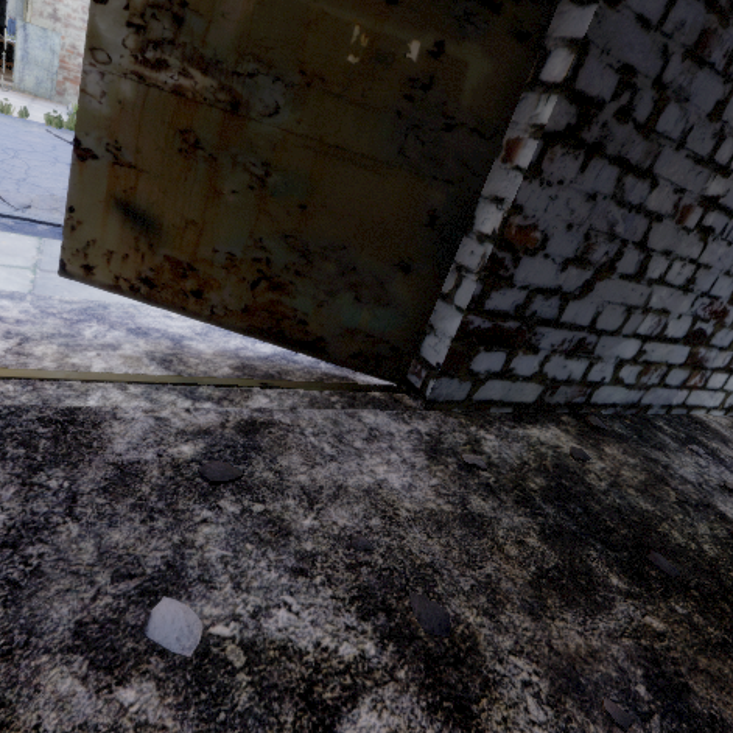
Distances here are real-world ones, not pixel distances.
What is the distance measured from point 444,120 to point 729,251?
306 cm

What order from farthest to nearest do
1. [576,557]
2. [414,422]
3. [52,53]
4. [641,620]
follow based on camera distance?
[52,53]
[414,422]
[576,557]
[641,620]

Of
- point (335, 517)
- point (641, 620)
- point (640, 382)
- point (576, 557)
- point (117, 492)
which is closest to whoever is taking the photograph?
point (117, 492)

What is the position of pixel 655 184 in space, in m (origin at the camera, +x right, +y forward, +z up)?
(2.07, 3.65, 1.33)

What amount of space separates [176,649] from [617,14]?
3691 millimetres

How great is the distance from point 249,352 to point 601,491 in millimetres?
2717

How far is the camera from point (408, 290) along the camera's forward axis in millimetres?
3627

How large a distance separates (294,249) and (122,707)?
2.75m

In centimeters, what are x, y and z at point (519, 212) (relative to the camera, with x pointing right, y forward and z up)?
(96, 318, 100)

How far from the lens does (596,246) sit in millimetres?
3703

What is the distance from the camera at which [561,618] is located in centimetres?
249

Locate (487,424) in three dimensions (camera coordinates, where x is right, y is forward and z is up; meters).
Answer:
(0.91, 3.95, -0.42)

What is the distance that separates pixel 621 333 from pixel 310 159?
303cm

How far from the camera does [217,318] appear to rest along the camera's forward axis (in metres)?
3.74

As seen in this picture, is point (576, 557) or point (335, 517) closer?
point (335, 517)

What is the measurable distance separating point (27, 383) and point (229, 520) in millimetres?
1345

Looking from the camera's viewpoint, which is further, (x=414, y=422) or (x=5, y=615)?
(x=414, y=422)

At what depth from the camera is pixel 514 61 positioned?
3.00m

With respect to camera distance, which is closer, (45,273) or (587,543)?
(587,543)

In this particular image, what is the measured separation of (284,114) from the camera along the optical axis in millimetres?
3125

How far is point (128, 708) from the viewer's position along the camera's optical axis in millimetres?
1439

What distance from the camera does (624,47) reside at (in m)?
2.89

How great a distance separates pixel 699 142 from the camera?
3629 mm
